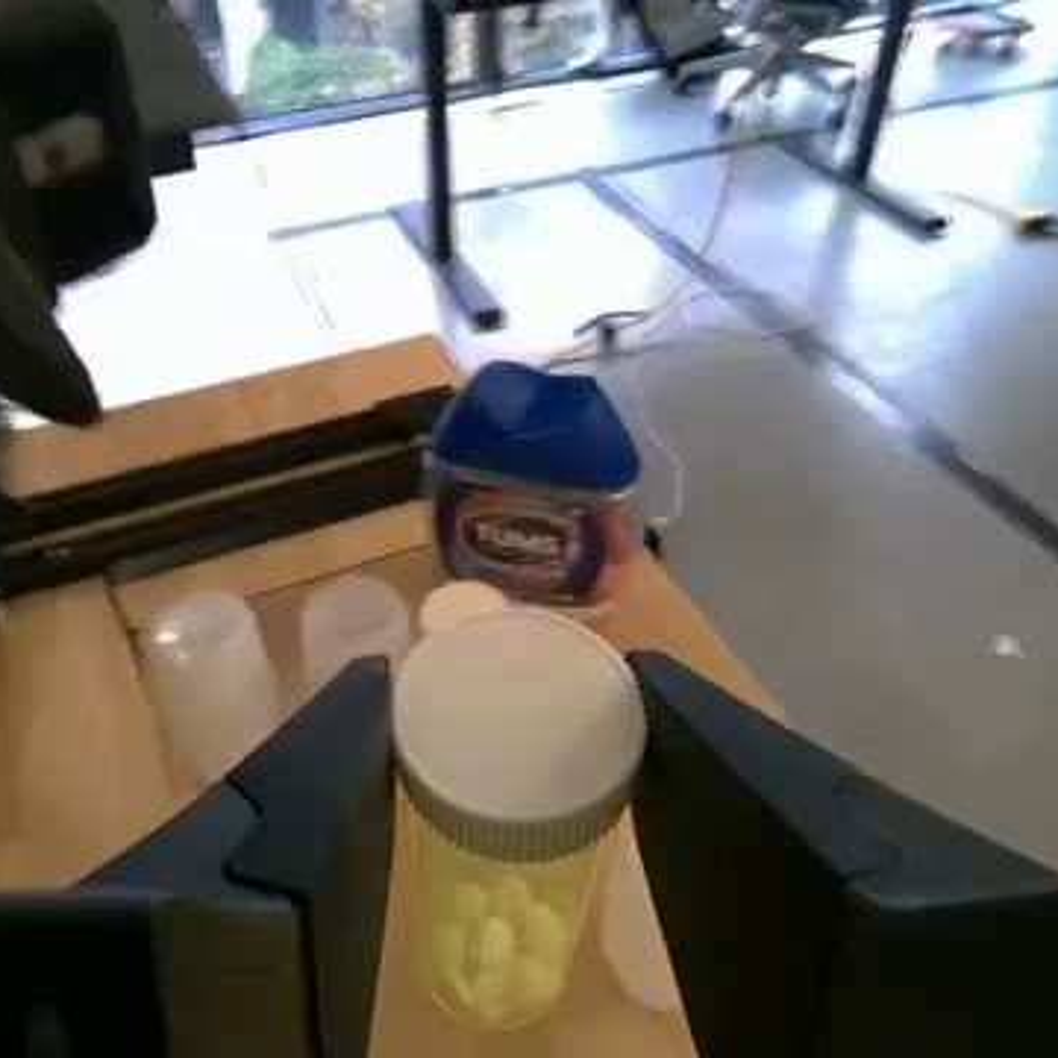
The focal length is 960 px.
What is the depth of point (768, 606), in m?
1.702
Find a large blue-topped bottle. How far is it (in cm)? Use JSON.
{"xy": [536, 465], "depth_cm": 30.1}
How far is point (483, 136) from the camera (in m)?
3.440
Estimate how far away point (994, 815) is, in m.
1.378
